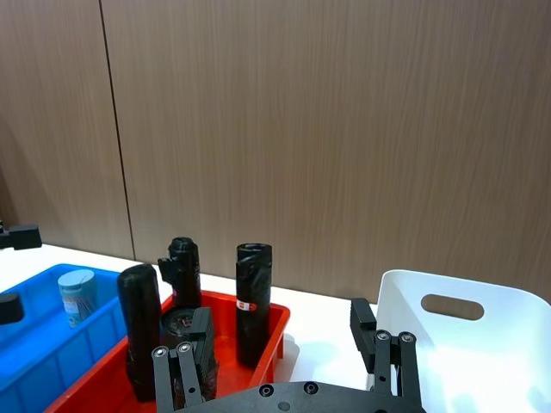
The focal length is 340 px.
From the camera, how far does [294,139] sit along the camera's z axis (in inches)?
22.03

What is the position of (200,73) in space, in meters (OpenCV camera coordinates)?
(-0.126, -0.228, 0.577)

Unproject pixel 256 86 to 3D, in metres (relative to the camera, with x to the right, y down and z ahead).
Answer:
(-0.028, -0.197, 0.552)

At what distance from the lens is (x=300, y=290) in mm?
648

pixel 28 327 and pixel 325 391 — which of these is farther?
pixel 28 327

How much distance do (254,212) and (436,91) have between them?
35.0 cm

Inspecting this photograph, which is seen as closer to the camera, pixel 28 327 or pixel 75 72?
pixel 28 327

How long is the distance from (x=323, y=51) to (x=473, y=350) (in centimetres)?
48.0

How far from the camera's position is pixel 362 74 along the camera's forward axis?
1.625 feet

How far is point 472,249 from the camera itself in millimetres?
524

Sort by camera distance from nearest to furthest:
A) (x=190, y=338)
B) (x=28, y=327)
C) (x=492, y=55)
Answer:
(x=190, y=338), (x=492, y=55), (x=28, y=327)

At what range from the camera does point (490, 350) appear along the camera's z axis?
0.458m

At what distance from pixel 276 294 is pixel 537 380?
39.0 cm

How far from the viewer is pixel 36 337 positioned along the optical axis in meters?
0.505

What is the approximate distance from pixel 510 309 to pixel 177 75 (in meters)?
0.619

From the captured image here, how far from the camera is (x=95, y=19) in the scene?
0.599 meters

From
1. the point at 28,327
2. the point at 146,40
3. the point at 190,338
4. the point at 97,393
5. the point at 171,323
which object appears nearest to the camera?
the point at 190,338

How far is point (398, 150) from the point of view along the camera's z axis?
512 millimetres

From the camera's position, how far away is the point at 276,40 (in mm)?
520

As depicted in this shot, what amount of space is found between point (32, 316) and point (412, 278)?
0.582 metres

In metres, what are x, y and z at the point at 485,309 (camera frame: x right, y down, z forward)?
(0.284, 0.137, 0.450)

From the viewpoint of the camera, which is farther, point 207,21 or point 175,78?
point 175,78

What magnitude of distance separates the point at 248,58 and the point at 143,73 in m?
0.206
